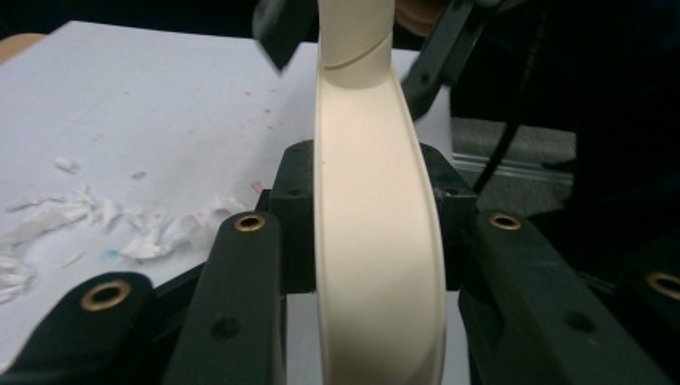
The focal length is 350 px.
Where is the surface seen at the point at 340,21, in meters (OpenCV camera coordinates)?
(0.000, -0.045, 0.091)

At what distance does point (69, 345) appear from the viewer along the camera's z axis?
0.164 feet

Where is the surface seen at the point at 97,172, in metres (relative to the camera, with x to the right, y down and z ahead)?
(-0.196, -0.017, 0.279)

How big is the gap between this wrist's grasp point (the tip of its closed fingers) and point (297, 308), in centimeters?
12.5

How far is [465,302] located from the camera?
7.9 cm

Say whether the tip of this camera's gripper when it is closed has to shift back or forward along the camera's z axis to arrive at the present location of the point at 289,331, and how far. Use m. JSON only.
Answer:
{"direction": "forward", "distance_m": 0.088}

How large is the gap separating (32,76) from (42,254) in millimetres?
267

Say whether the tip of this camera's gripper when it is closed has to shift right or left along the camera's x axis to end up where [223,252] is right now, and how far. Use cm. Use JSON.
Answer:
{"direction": "left", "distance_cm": 2.8}

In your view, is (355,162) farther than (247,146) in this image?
No

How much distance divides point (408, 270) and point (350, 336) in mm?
17

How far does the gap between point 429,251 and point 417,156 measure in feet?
0.080

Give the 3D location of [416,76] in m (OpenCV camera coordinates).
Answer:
(0.027, -0.042, 0.125)

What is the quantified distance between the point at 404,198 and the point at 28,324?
0.235 m

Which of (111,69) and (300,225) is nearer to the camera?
(300,225)

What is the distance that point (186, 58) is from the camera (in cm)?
41.5

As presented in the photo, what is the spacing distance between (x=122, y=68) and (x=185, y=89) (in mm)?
96

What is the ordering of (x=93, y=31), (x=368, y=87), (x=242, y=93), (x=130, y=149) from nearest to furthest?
(x=368, y=87) < (x=130, y=149) < (x=242, y=93) < (x=93, y=31)

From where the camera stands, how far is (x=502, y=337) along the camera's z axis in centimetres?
6.3

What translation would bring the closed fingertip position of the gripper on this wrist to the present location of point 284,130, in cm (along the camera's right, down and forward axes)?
(-5.6, -5.3, 21.4)

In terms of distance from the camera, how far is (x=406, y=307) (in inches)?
2.64

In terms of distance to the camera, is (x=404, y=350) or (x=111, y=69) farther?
(x=111, y=69)

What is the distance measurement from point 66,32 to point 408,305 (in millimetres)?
583

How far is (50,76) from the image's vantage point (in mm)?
379

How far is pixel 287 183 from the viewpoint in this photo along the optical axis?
3.47 inches

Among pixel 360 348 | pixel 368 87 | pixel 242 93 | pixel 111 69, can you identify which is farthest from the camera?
pixel 111 69

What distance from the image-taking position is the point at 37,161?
11.29 inches

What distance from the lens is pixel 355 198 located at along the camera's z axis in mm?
75
